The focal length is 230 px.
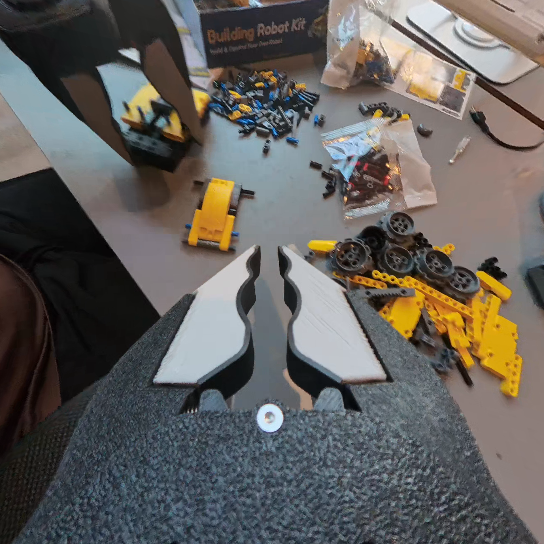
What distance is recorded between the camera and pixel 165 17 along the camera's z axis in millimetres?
162

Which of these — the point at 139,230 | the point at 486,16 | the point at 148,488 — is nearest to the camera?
the point at 148,488

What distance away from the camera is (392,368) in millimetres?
67

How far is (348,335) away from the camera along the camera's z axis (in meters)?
0.077

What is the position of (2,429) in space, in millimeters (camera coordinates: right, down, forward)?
(-254, 148, 215)

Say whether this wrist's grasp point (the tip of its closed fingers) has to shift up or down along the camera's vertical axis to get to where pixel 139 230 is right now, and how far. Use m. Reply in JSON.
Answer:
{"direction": "up", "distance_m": 0.029}

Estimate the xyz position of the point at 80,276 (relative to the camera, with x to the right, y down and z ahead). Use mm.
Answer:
(-254, 5, 303)

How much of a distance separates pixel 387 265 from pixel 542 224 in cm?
23.4

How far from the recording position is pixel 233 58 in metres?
0.325

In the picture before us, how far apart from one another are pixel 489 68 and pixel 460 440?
600 millimetres

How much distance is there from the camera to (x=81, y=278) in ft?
0.990

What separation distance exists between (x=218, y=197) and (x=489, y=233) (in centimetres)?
32.0

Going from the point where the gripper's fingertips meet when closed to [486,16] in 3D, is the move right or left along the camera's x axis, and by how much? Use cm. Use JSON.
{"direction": "right", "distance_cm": 29.5}

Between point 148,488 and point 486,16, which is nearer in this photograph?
point 148,488

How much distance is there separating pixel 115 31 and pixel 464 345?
368mm

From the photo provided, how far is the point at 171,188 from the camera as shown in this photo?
0.845 feet

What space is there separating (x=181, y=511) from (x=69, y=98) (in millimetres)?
267

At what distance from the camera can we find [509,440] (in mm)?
201

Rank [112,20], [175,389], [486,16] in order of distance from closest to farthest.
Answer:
[175,389] < [112,20] < [486,16]

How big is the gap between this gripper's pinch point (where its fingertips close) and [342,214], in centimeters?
14.9

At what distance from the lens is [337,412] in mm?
53

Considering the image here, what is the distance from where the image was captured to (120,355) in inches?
10.67

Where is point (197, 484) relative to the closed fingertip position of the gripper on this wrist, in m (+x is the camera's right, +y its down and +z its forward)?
(-0.013, 0.053, -0.111)

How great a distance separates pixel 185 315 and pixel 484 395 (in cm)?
28.0

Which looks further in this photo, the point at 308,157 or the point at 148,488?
the point at 308,157

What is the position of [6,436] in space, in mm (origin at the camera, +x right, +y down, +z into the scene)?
(-256, 158, 220)

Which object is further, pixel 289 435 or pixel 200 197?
pixel 200 197
